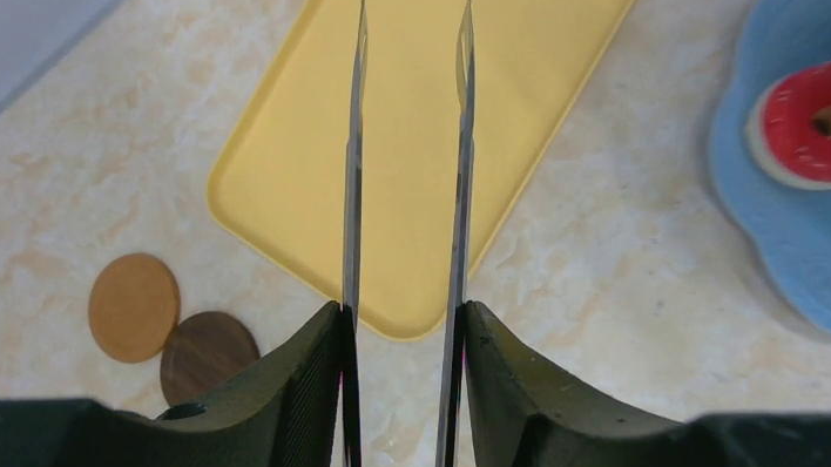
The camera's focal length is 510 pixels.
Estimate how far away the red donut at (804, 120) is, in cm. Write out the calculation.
Physical span ≈ 6.3 cm
Opposite edges: (801, 71), (809, 188)
Span in the image = √((809 - 801)² + (188 - 71)²) = 117 px
Distance from the camera = focal length × physical span / span in the image = 510 × 6.3 / 117 = 27.5 cm
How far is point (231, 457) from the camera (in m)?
0.047
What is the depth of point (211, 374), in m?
0.388
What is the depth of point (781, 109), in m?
0.271
